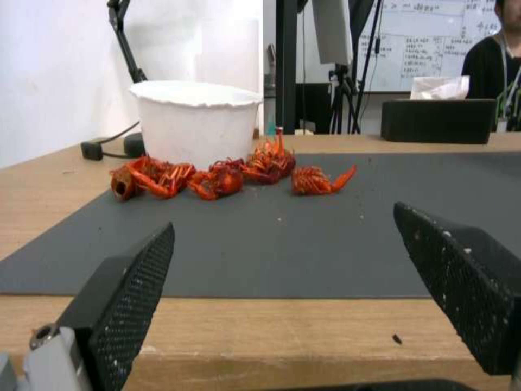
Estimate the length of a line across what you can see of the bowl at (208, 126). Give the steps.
Actual span: about 17.8 cm
Opposite edges: (139, 116), (252, 133)
Span in the image = sqrt((252 - 139)^2 + (133 - 116)^2) = 114 px
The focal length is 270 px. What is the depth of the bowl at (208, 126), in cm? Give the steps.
Distance = focal length * actual span / span in the image = 270 * 17.8 / 114 = 42.2 cm
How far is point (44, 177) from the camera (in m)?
0.45
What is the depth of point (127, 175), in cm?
33.7
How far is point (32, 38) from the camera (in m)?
0.71
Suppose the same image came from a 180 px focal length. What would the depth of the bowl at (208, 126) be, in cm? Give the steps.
Distance = focal length * actual span / span in the image = 180 * 17.8 / 114 = 28.1 cm
